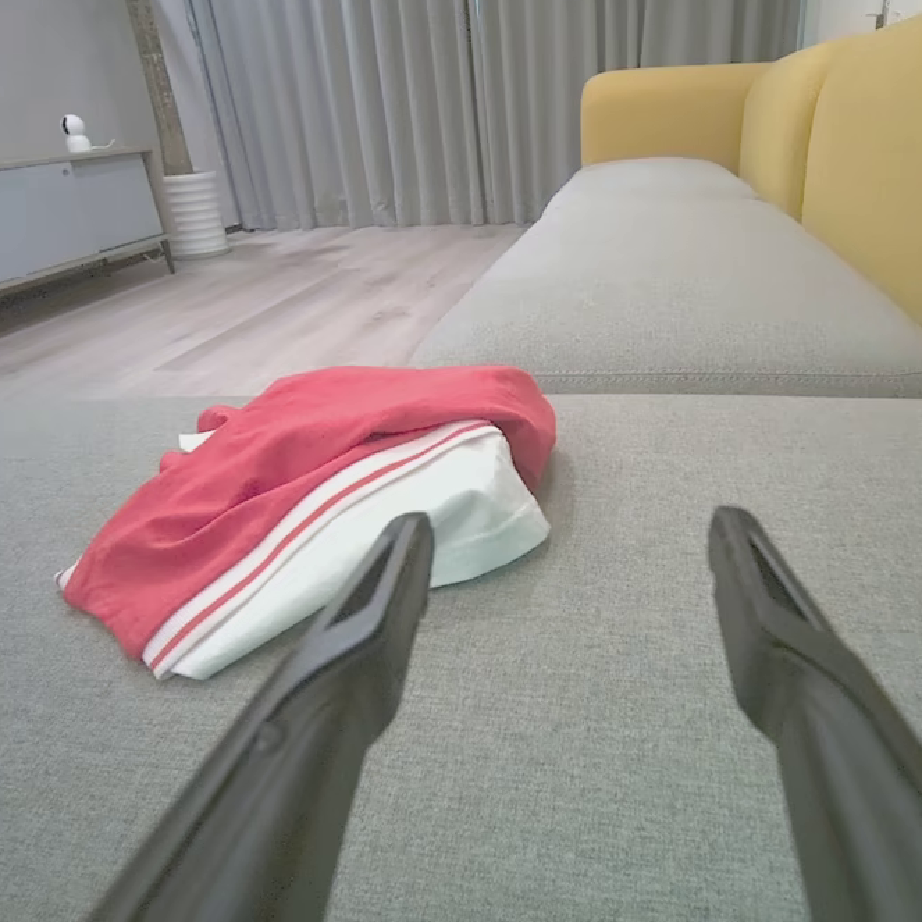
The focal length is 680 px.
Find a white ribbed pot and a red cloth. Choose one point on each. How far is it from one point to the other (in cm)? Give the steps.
White ribbed pot: at (192, 203), depth ~ 306.1 cm
Red cloth: at (328, 416), depth ~ 29.1 cm
Difference in the image plane ~ 198.1 cm
Depth difference = 306.1 - 29.1 = 277.0 cm
Straight-line distance = sqrt(difference in the image plane**2 + depth difference**2) = sqrt(198.1**2 + 277.0**2) = 340.5 cm
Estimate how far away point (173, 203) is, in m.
2.999
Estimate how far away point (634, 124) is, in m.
2.626
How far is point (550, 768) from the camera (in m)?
0.207
